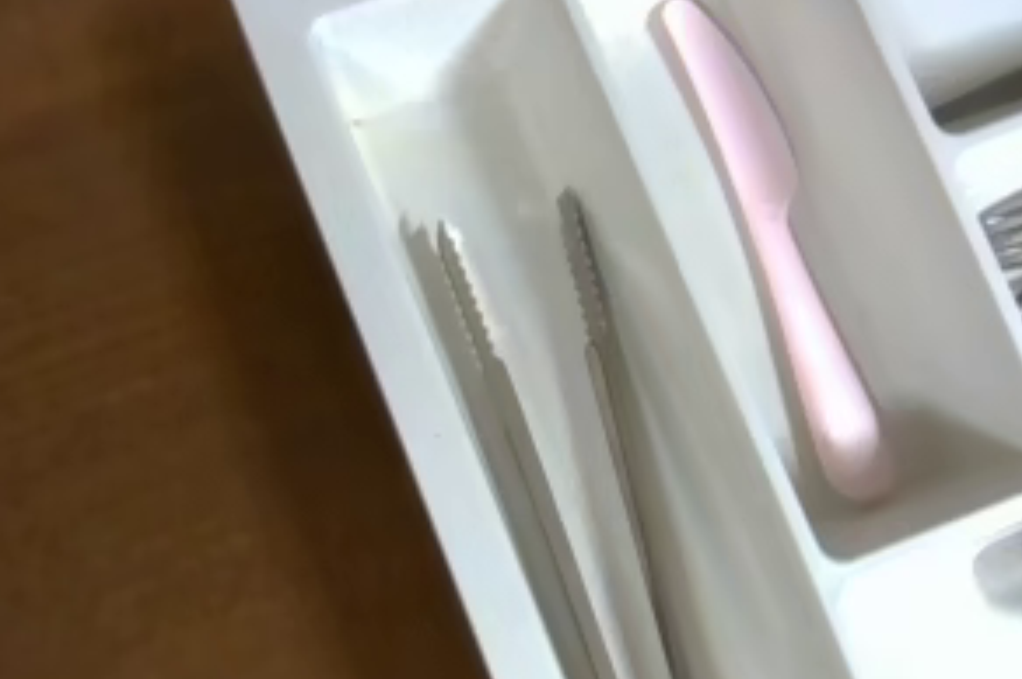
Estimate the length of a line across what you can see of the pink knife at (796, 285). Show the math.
True span ≈ 17.2 cm
Edges: (694, 1), (874, 498)
Span in the image = √((874 - 694)² + (498 - 1)²) = 529 px
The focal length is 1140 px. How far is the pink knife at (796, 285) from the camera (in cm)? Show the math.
Distance from the camera = focal length · true span / span in the image = 1140 · 17.2 / 529 = 37.1 cm
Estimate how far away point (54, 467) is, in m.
0.355
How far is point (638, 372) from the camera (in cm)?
35.5
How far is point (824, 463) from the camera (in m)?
0.357
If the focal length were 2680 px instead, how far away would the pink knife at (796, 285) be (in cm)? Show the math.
Distance from the camera = focal length · true span / span in the image = 2680 · 17.2 / 529 = 87.1 cm
